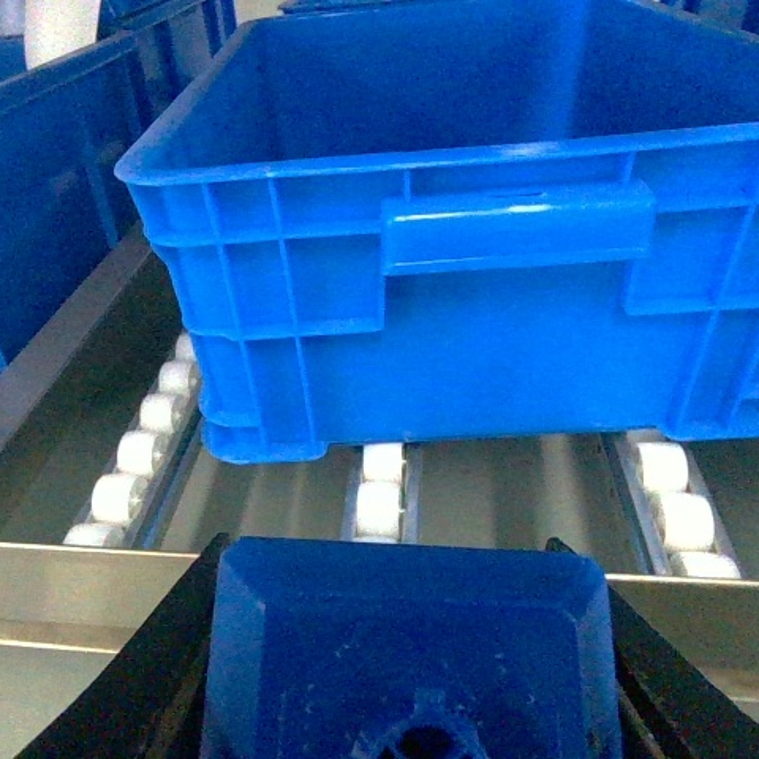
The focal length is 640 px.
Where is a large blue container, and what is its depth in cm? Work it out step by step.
Position in the image: (364, 652)
Edge pixels: (212, 649), (611, 649)
Span in pixels = 611 - 212 = 399 px
Physical span ≈ 4.2 cm
Depth = focal length * physical span / span in pixels = 640 * 4.2 / 399 = 6.7 cm
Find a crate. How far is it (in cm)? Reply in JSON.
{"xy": [473, 217], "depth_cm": 23.8}
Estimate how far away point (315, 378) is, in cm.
30.9
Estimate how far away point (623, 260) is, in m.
0.262
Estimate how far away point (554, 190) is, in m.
0.241
